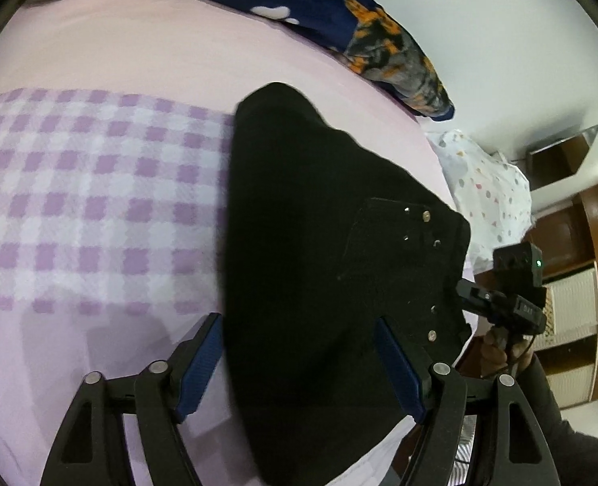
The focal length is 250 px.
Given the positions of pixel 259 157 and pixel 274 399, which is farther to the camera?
pixel 259 157

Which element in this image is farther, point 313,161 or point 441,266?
point 441,266

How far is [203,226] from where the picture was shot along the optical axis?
0.422 ft

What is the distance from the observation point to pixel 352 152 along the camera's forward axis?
0.511 ft

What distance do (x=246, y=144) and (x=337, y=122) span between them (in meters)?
0.162

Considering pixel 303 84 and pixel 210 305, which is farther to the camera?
pixel 303 84

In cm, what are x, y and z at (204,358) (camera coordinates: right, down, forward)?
(-3.7, 4.5, 8.5)

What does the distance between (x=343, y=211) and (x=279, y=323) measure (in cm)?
7.4

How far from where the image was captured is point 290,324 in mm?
119

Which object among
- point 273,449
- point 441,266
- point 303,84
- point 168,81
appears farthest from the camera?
point 303,84

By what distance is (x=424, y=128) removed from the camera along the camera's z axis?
2.446ft

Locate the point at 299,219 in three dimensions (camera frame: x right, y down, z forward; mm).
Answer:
(0, -12, 133)

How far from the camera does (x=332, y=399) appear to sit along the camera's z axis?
0.118 meters

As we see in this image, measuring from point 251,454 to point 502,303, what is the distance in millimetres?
257

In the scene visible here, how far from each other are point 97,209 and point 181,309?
0.220 feet

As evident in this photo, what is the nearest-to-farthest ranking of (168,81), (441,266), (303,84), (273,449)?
(273,449) < (168,81) < (441,266) < (303,84)

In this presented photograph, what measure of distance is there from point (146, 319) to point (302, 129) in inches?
5.37

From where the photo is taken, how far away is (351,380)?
12.5 centimetres

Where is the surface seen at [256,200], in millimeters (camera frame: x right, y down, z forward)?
(-22, -23, 130)

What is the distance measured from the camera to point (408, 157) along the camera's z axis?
0.382m

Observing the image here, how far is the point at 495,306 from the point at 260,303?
0.235 m

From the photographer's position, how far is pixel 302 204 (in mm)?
135

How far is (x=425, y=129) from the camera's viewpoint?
29.57 inches
